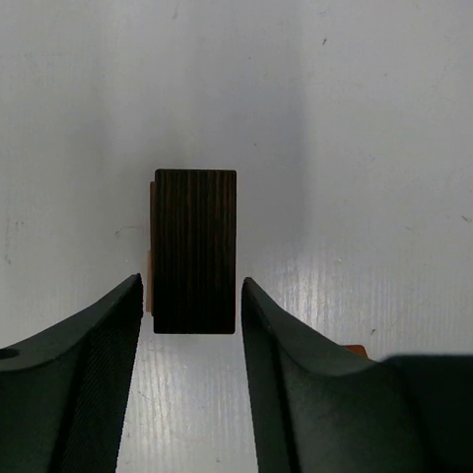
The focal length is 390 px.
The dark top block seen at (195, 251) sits 0.017 m from the gripper's fingertips.
